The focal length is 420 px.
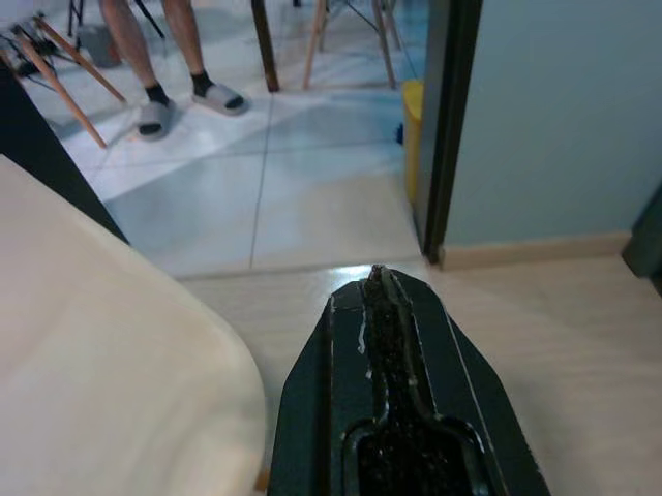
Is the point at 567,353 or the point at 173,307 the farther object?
the point at 567,353

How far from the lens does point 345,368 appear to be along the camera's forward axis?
0.068 meters

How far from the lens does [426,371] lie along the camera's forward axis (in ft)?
0.217

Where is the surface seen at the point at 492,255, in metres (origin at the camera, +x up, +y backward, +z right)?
(-0.013, -0.961, 0.352)

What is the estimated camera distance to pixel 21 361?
0.427 metres

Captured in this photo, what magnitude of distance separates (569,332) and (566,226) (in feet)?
0.740

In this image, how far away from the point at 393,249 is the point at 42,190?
2.418 ft

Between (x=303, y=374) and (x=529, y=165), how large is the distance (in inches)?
33.07

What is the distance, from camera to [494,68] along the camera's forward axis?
66.3 cm

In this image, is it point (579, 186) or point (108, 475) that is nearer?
point (108, 475)

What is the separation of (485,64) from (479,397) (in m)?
0.702

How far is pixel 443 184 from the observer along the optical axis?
0.828 metres

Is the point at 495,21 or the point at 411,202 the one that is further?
the point at 411,202

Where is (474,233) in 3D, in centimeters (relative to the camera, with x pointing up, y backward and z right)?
(3.7, -91.7, 29.5)

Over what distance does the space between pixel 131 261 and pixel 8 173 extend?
0.147 metres

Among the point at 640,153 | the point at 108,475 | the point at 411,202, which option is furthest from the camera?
the point at 411,202

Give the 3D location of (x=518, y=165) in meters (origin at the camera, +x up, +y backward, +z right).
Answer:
(0.160, -0.803, 0.343)

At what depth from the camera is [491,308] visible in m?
0.911

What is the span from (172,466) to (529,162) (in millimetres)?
752

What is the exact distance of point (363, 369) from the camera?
0.222ft

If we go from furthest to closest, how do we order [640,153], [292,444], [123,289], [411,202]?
[411,202], [640,153], [123,289], [292,444]

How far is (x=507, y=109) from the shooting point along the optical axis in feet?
2.359

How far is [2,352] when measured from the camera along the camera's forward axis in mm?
427
